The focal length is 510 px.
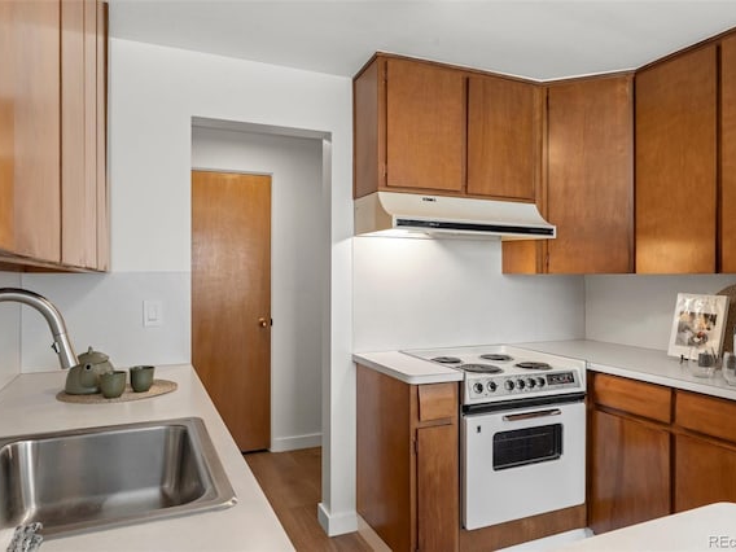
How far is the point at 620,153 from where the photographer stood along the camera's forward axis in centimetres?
275

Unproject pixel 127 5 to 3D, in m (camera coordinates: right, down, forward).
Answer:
(-0.95, -1.07, 2.04)

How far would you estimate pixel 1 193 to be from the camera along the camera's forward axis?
0.47 m

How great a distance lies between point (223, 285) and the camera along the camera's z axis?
3829mm

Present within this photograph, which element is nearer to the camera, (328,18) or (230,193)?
(328,18)

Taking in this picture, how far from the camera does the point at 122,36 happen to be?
231 centimetres

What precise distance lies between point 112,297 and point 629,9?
2512 mm

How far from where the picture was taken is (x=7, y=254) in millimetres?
543

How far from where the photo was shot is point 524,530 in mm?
2391

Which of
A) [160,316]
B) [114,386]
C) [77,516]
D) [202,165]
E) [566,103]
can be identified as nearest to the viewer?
[77,516]

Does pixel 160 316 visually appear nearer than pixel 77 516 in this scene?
No

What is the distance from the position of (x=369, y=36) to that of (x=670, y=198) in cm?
167

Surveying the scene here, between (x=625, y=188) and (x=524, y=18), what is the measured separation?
3.78 ft

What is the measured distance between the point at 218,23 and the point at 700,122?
2.22m

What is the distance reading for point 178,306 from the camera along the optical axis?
2419mm

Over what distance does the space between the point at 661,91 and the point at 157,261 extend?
2625 millimetres

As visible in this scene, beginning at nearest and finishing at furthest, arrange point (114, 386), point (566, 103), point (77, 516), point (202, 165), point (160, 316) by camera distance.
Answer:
1. point (77, 516)
2. point (114, 386)
3. point (160, 316)
4. point (566, 103)
5. point (202, 165)

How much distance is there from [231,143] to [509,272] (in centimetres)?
221

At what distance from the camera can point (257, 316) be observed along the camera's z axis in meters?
3.92

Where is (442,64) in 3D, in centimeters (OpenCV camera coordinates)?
(38, -108, 260)

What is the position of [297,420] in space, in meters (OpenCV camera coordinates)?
(-0.55, 1.13, 4.01)

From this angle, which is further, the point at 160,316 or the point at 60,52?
the point at 160,316

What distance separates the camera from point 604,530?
2.45 m
